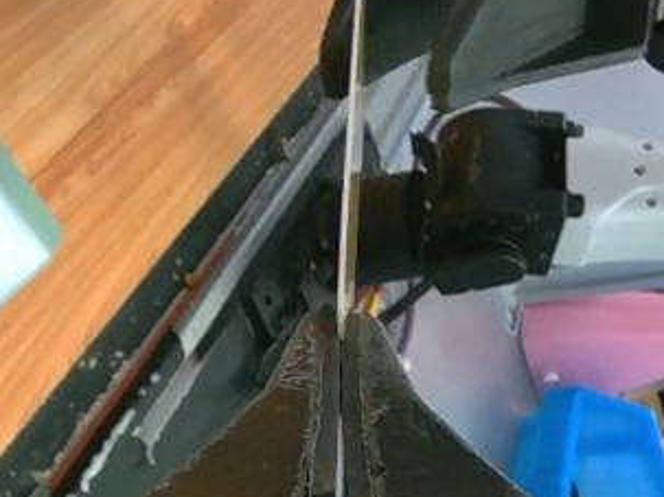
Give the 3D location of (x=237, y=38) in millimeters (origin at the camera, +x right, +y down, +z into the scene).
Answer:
(-51, -115, 516)

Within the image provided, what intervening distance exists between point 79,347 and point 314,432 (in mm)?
295

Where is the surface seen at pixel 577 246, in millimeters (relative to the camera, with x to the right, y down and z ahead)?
(125, -1, 480)

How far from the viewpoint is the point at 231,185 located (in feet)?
1.614

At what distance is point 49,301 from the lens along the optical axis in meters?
0.364

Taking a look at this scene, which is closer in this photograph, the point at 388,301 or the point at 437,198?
the point at 437,198

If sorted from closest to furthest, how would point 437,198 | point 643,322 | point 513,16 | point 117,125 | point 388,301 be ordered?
1. point 513,16
2. point 117,125
3. point 437,198
4. point 388,301
5. point 643,322

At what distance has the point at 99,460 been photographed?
378 mm

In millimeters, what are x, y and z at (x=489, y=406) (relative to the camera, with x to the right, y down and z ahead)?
(132, 131, 793)

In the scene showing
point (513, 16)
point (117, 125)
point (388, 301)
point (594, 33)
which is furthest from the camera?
point (388, 301)

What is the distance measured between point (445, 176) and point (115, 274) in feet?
0.601

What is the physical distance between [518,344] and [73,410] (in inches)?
23.29

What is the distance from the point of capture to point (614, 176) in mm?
473

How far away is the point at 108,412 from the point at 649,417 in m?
0.588

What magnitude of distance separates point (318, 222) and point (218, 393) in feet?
0.445

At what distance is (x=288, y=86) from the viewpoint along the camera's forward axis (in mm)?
556

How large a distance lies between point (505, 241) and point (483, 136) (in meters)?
0.056

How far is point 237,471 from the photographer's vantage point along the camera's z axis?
0.086 metres

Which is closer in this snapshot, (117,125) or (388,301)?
(117,125)

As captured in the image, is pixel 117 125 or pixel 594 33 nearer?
pixel 594 33

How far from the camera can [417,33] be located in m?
0.233

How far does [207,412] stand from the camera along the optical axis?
1.462ft

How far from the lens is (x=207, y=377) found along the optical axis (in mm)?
450
